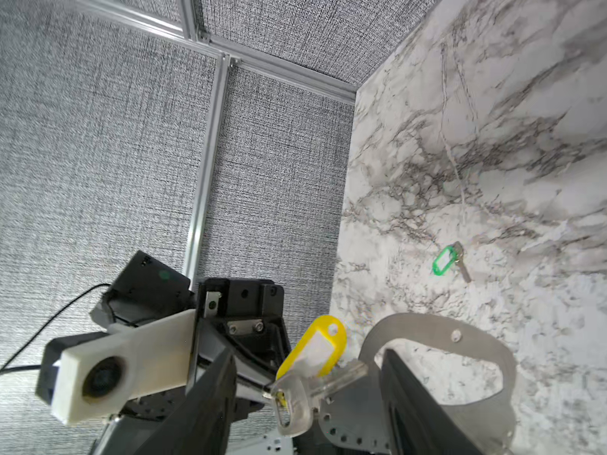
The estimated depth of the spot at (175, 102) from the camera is 68.4 cm.
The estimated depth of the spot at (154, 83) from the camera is 67.1 cm.
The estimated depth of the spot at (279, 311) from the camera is 21.9 cm.
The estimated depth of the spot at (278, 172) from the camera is 76.2 cm.
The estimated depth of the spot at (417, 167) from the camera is 44.4 cm.
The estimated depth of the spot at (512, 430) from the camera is 24.8 cm.
